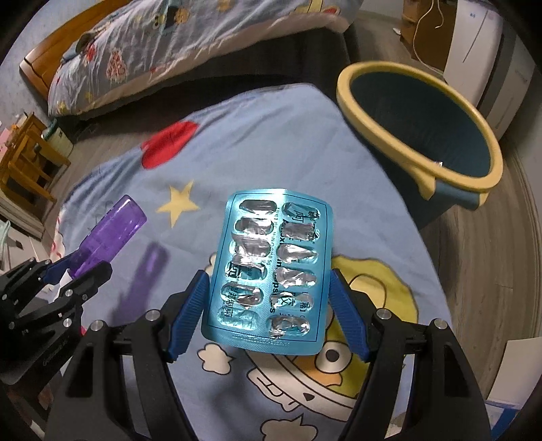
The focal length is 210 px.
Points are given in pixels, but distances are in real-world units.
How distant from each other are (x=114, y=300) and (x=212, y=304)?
164mm

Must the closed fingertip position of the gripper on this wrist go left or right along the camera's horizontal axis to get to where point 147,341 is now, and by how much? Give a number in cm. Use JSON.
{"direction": "left", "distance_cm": 4.4}

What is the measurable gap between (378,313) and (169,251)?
0.607 feet

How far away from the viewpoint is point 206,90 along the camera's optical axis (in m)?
0.712

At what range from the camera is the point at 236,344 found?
96mm

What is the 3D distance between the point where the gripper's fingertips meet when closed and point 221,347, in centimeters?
7.7

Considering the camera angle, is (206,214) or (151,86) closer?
(206,214)

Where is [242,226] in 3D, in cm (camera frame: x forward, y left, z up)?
(12.3, 1.5, -0.3)

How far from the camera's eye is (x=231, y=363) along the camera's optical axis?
5.38 inches

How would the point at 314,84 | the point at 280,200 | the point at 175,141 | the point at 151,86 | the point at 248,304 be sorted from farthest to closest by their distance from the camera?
the point at 151,86, the point at 314,84, the point at 175,141, the point at 280,200, the point at 248,304

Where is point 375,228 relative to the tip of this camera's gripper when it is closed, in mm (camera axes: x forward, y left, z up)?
(30, -90, 32)

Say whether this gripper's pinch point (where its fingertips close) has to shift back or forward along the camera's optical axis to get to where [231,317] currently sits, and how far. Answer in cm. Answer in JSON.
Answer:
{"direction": "back", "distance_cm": 2.8}

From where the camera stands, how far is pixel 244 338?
0.097 metres

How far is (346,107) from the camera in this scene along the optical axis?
0.189 meters

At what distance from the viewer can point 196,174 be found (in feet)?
0.716

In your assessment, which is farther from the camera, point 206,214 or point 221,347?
point 206,214

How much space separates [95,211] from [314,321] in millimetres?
315

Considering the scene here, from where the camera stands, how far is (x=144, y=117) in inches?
28.98

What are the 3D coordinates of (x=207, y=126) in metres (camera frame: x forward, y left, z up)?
(0.245, 0.079, 0.126)

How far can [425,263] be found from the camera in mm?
137

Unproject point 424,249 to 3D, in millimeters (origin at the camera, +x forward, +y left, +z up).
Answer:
(143, -136, -24)

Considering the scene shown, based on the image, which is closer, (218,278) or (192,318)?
(192,318)

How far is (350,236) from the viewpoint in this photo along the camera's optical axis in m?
0.161

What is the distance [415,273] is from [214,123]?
10.90 inches

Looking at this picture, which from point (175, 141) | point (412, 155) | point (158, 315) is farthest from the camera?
point (175, 141)

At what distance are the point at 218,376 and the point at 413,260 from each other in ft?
0.613

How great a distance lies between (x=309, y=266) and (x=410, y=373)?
0.438ft
